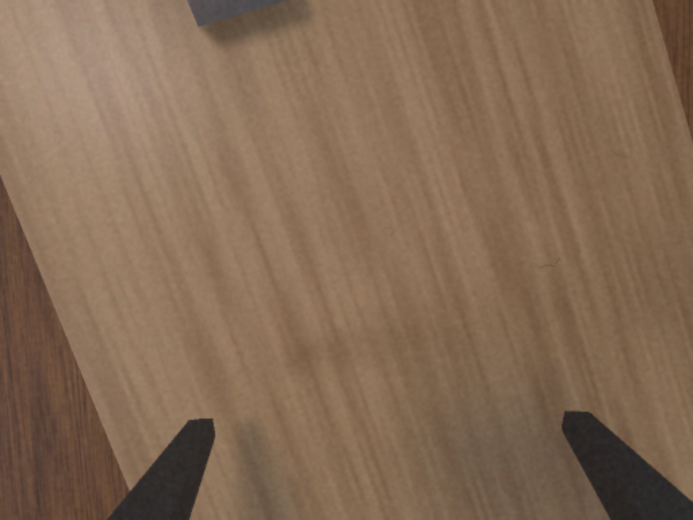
Query: How far away does the spot at pixel (436, 187) sit from the point where this was shot? Measure in cm. Round it. Reply in plain English.
Result: It's roughly 15 cm from the lens.
Query: Say the depth of the spot at pixel (249, 431). Measure in cm. Round it. Reply in plain English.
Result: I'd say 15 cm.
Query: Tell me how far into the scene the spot at pixel (471, 478) sits, measured from the camera. Measure in cm. Round it. Reply in plain English.
Result: Maybe 16 cm.
Query: please estimate depth for the spot at pixel (264, 123)
Measure in cm. Round it. Reply in plain English.
Result: That's 15 cm.
Query: I'd like the distance from the camera to the spot at pixel (378, 385). Measure in cm. Round it. Reply in plain English.
Result: It's roughly 15 cm from the lens.
Query: In this picture, how far from the camera is the spot at pixel (253, 7)? Measure in cm. Round it. Reply in plain English.
Result: That's 14 cm.
